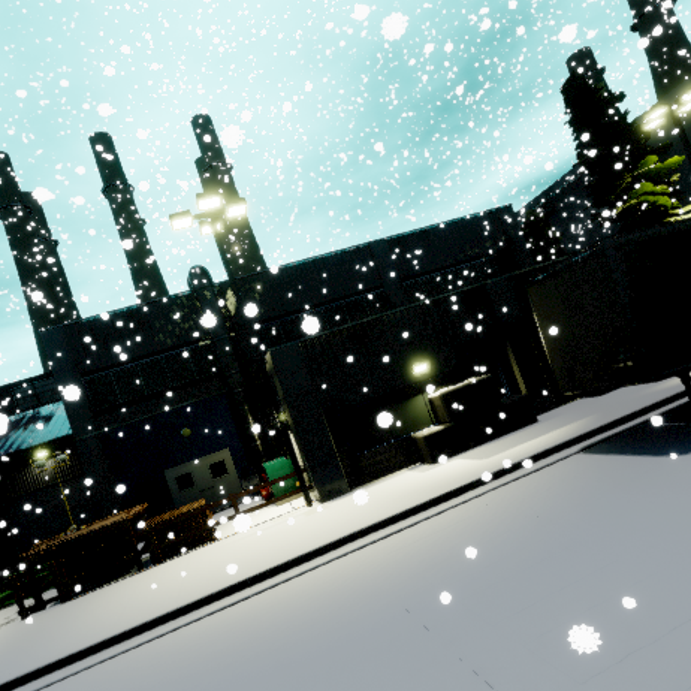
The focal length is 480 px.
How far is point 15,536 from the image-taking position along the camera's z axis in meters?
24.9

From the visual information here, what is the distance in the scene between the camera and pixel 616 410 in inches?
523

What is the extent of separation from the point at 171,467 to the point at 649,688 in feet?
66.1

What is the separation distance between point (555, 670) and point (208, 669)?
4.81 m

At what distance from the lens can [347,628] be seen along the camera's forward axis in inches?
252

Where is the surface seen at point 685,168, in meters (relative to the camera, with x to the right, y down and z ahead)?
(25.58, -13.17, 38.26)

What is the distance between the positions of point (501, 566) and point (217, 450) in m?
16.9

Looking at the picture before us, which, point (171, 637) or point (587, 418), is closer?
point (171, 637)

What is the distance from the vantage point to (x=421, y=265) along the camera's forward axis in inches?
1026

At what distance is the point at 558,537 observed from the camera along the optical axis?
23.4 feet

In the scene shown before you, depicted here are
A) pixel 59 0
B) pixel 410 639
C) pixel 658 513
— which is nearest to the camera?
pixel 410 639

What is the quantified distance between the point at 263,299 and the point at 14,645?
16494 mm

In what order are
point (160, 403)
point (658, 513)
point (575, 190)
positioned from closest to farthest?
point (658, 513) < point (160, 403) < point (575, 190)

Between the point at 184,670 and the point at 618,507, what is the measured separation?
7.12 metres

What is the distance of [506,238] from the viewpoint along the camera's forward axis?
27.7 m

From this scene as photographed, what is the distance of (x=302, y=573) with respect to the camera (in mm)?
9257

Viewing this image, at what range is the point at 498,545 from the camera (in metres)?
7.58

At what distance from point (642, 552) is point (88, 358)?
70.3ft

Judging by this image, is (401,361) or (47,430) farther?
(47,430)

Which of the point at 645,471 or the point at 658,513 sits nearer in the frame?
the point at 658,513

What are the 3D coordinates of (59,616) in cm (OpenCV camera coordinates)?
(-722, 685, 1129)

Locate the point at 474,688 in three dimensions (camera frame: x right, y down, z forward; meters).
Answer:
(1.23, 3.31, 4.42)

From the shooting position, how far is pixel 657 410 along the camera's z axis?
12.6 m
